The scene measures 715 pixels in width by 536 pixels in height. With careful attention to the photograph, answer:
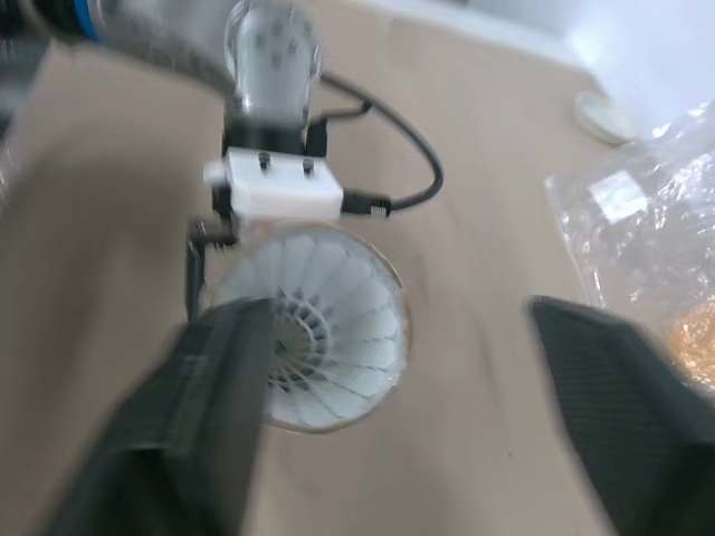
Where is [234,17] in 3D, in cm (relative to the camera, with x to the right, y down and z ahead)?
(-7.0, -14.1, 24.2)

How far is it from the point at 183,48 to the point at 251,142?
69 mm

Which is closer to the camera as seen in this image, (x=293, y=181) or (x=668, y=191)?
(x=293, y=181)

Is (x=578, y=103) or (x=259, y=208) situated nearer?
(x=259, y=208)

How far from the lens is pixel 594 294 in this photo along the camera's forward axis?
0.420 meters

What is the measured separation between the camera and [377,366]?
0.174 metres

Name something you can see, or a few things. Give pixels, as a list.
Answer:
- shuttlecock (318, 342)

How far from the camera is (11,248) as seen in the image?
0.874 ft

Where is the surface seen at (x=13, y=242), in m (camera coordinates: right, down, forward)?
(-0.215, -0.017, 0.269)

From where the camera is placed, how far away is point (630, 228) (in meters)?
0.439

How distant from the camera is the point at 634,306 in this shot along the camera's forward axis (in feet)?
1.332

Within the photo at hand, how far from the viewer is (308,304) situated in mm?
181

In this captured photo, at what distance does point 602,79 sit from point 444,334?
2.323 ft

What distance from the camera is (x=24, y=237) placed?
10.75 inches

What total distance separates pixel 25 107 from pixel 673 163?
1.928 feet

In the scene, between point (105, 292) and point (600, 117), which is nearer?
point (105, 292)

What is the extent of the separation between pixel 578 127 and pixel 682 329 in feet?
1.193

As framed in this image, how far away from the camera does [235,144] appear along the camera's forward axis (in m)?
0.247
